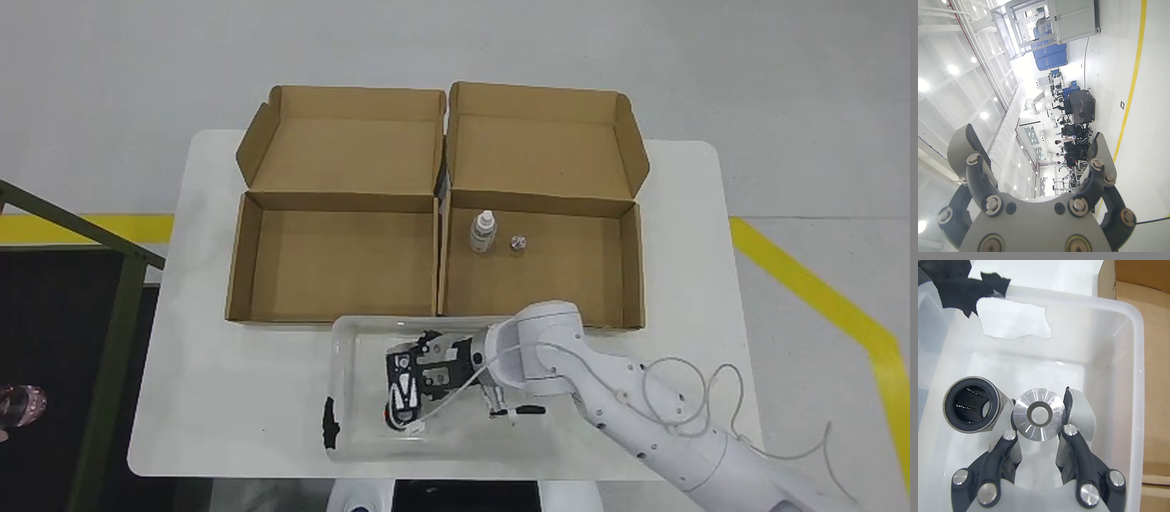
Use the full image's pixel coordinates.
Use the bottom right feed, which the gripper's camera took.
The width of the silver disc seen at 1039,418 is 39 millimetres.
The camera sees the silver disc seen at 1039,418 at a depth of 110 millimetres.
Between the black-ringed bearing seen at 970,404 and the silver disc seen at 1039,418, the distance is 84 millimetres.
The range from the camera to the black-ringed bearing seen at 970,404 is 145 millimetres.
